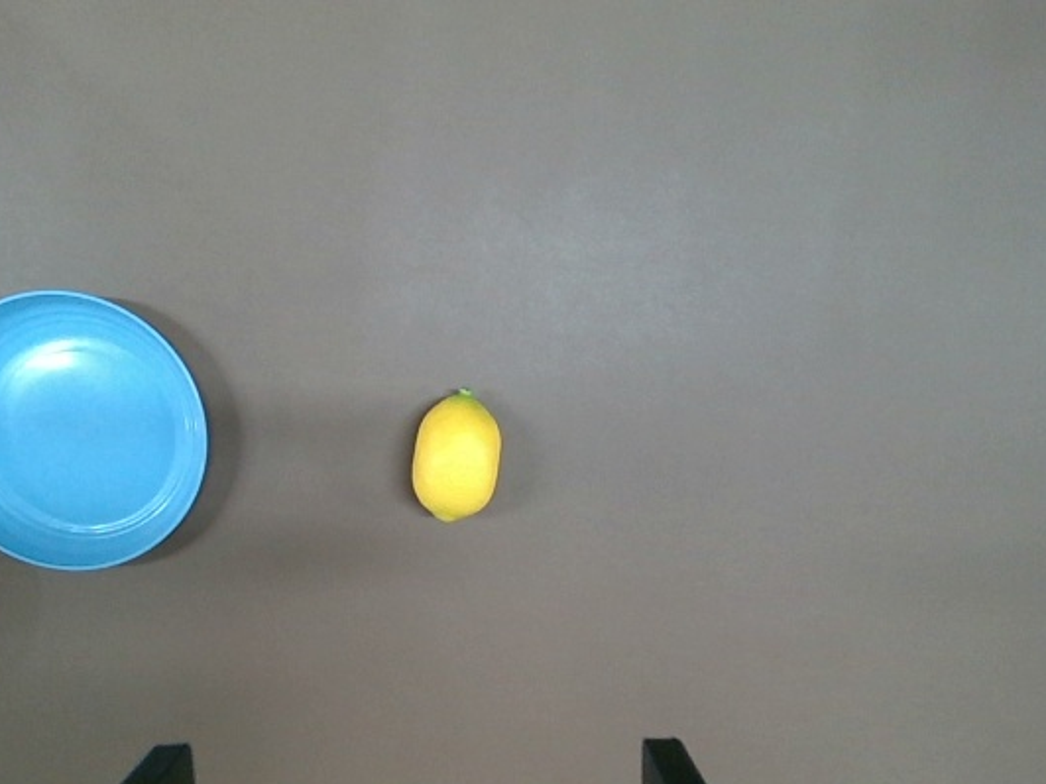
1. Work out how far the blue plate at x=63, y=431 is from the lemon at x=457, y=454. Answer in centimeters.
29.0
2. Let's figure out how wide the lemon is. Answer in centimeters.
6.0
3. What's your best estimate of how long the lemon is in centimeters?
8.8
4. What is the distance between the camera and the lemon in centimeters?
50.6
